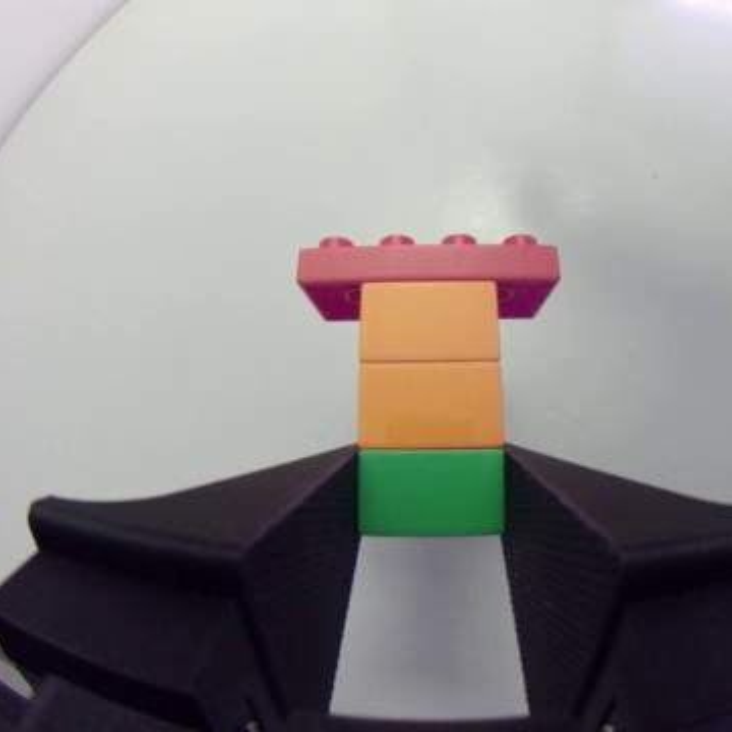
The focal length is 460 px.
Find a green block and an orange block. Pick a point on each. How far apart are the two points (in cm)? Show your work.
Green block: at (430, 489), depth ≈ 9.7 cm
Orange block: at (430, 403), depth ≈ 10.3 cm
Difference in the image plane ≈ 1.8 cm
Depth difference = 10.3 - 9.7 = 0.6 cm
Straight-line distance = √(difference in the image plane² + depth difference²) = √(1.8² + 0.6²) = 1.9 cm
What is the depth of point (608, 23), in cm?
27.5
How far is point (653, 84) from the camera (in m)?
0.246
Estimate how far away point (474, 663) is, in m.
0.150
